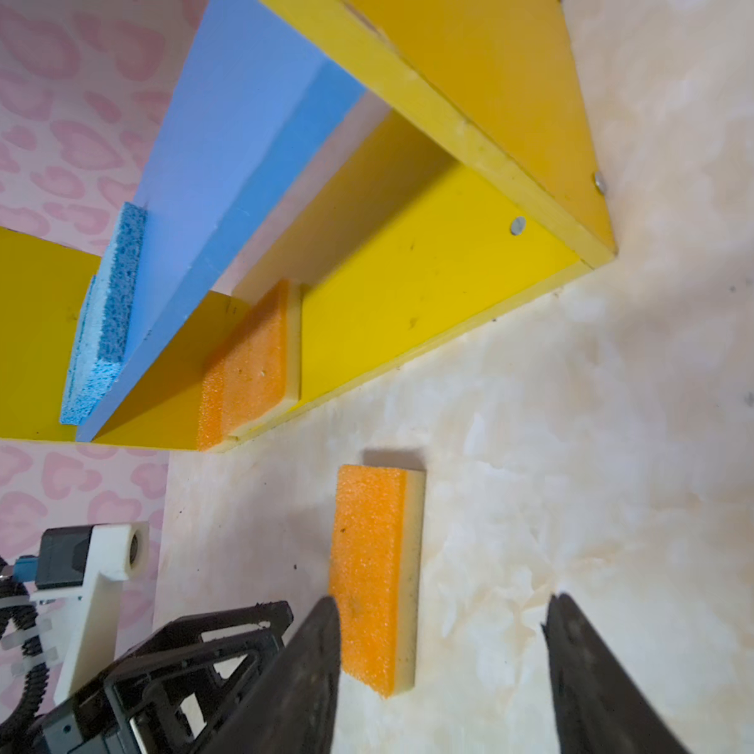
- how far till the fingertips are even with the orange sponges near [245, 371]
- 32.2 centimeters.
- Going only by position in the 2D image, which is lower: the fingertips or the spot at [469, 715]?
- The spot at [469, 715].
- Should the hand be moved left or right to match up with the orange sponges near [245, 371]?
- Left.
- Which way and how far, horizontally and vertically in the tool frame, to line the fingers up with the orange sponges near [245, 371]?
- 19.1 centimeters to the left, then 9.8 centimeters down.
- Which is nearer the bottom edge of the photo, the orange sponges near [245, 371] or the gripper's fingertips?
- The gripper's fingertips.
